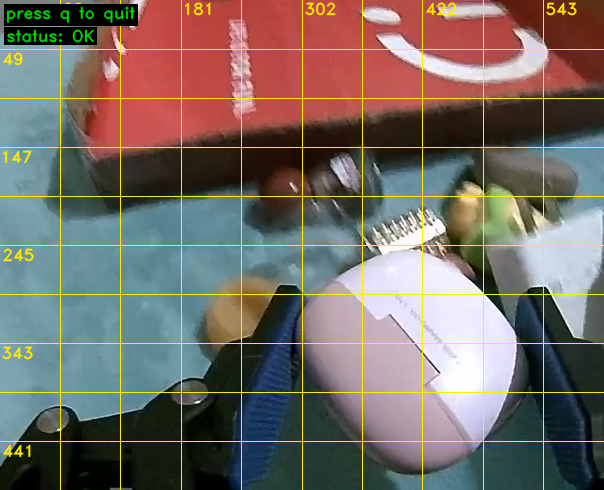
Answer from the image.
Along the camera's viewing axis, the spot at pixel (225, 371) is 8.9 centimetres out.
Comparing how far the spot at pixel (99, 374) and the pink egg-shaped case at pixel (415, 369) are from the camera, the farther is the spot at pixel (99, 374).
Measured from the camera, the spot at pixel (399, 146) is 24.1 centimetres away.
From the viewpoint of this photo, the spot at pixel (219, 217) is 23.6 centimetres away.
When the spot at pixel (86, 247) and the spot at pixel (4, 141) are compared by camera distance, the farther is the spot at pixel (4, 141).
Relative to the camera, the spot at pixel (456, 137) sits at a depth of 24.2 centimetres.
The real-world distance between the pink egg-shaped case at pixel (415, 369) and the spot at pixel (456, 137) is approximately 18.1 centimetres.
